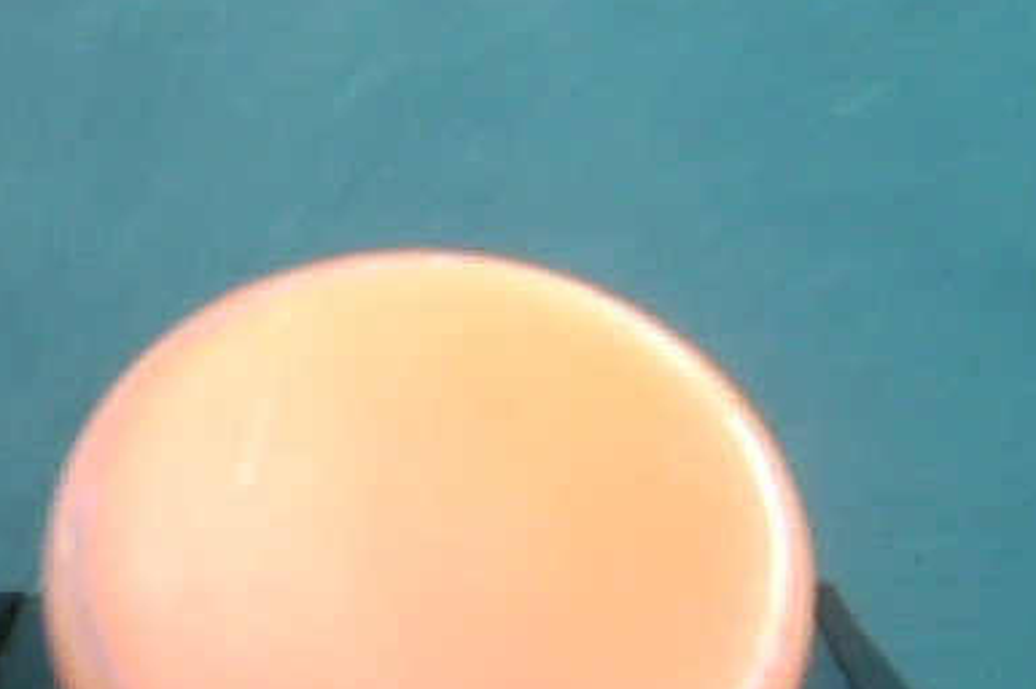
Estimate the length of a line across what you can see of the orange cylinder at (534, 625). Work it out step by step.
True span ≈ 4.4 cm
Edges: (49, 625), (811, 625)
Span in pixels = 811 − 49 = 762 px
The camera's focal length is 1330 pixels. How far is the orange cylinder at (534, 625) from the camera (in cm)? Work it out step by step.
Depth = focal length × true span ÷ span in pixels = 1330 × 4.4 ÷ 762 = 7.7 cm
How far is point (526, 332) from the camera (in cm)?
9.3
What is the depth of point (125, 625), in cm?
7.6
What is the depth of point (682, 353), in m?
0.091
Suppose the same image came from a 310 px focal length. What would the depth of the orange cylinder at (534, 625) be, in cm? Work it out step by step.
Depth = focal length × true span ÷ span in pixels = 310 × 4.4 ÷ 762 = 1.8 cm
